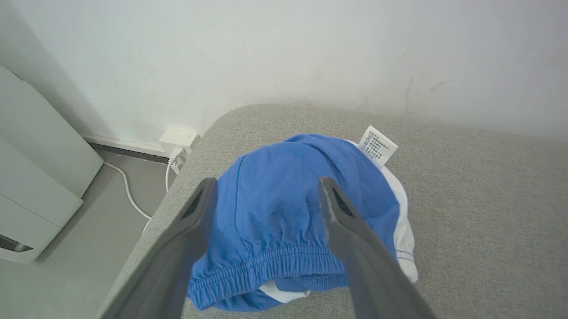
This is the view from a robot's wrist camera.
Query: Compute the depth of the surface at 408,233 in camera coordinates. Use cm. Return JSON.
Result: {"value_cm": 19.6}
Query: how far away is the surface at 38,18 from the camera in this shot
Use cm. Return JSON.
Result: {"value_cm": 44.6}
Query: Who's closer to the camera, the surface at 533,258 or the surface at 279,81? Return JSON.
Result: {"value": "surface at 533,258"}
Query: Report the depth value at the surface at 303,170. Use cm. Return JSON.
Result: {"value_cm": 18.1}
